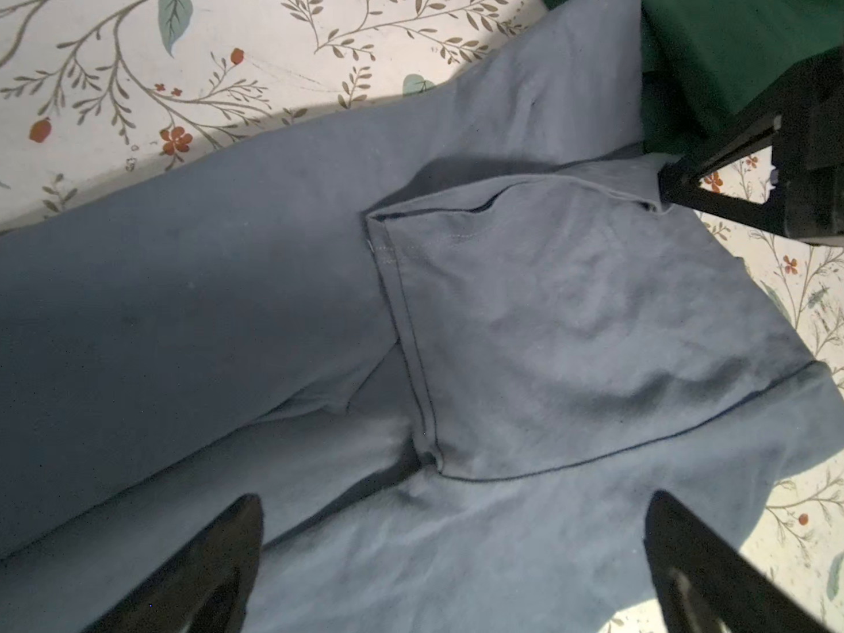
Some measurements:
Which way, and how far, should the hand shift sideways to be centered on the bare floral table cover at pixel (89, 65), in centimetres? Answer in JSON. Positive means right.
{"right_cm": -15.6}
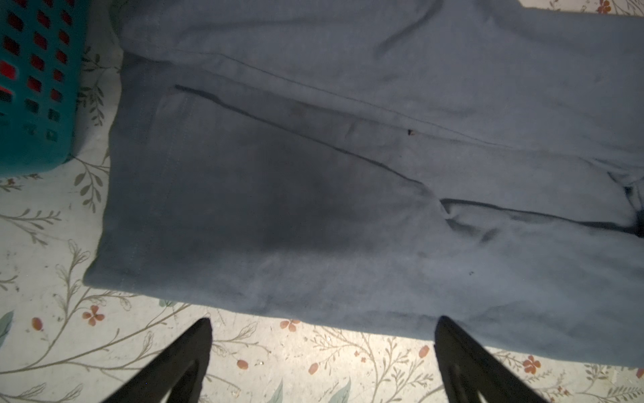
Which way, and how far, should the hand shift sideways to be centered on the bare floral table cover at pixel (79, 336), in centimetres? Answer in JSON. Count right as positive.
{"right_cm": -15.8}
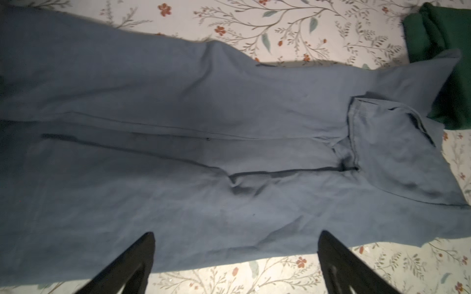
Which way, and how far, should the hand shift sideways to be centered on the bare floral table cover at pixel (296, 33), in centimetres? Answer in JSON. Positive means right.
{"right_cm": 10.1}
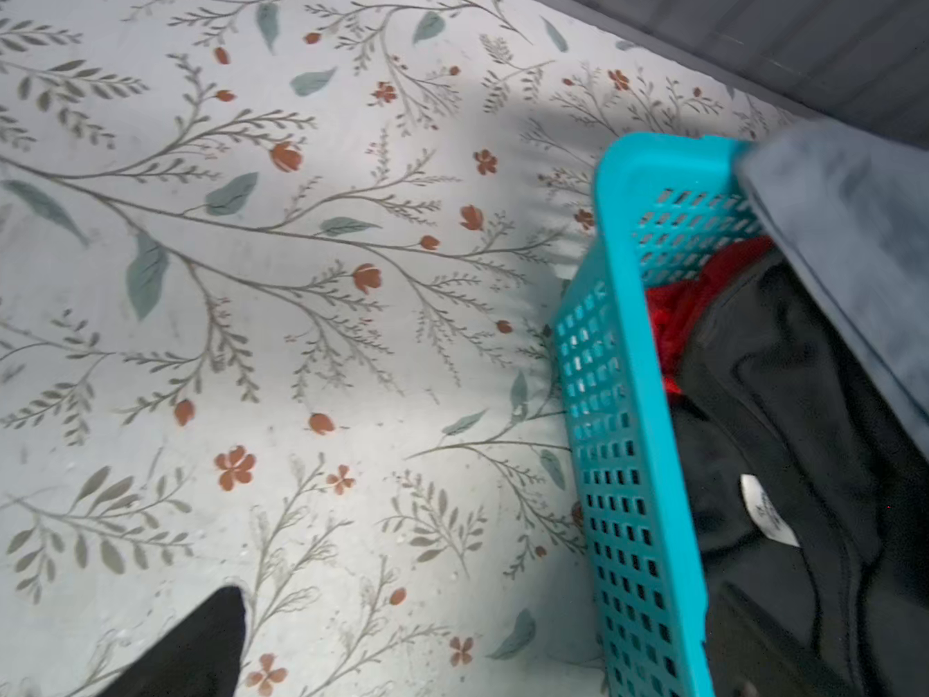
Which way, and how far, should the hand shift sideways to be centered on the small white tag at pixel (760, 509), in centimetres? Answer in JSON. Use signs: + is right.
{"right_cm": 13.5}
